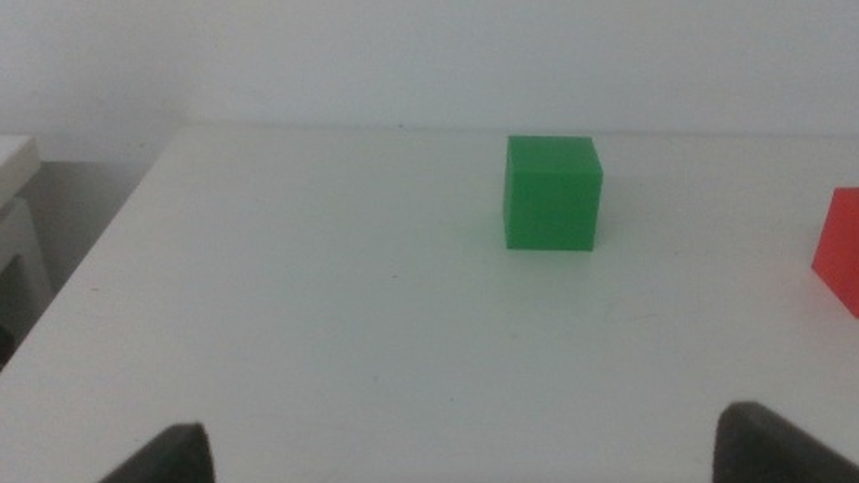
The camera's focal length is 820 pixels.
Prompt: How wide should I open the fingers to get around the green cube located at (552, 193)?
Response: 5.4 cm

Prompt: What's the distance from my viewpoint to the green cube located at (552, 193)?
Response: 47.4 cm

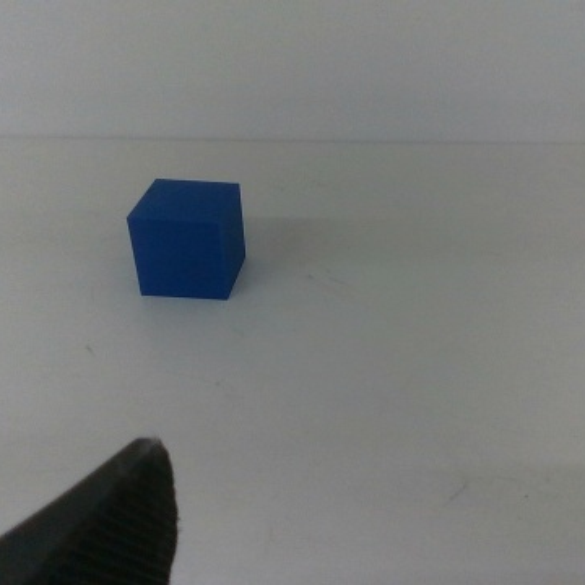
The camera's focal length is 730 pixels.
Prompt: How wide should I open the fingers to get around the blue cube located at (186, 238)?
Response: 7.0 cm

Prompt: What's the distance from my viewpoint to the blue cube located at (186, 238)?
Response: 40.7 cm

